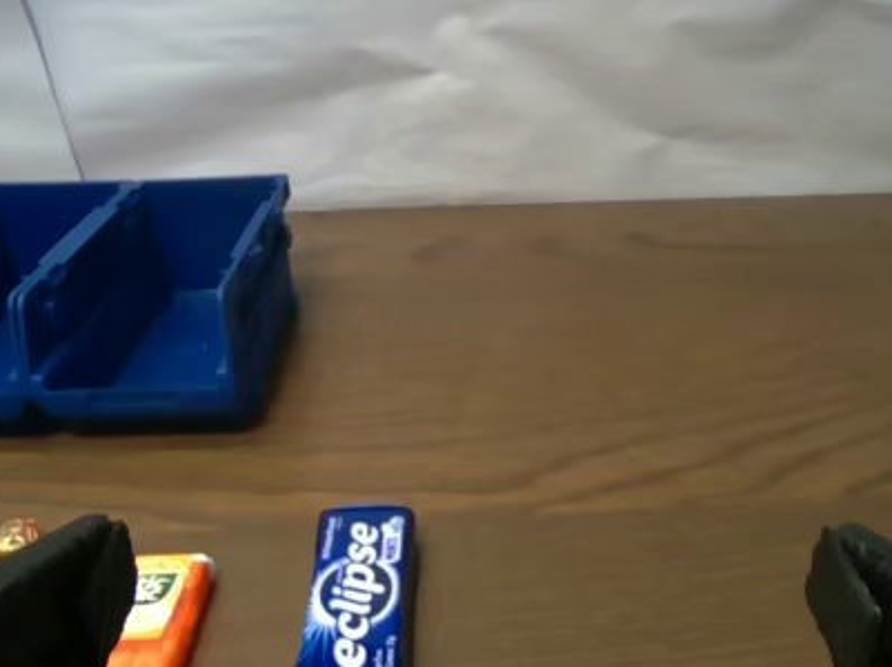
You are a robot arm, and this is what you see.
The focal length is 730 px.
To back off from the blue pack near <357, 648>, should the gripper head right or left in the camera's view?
Right

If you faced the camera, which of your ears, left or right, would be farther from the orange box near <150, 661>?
Left

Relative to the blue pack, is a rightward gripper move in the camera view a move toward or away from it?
Away from

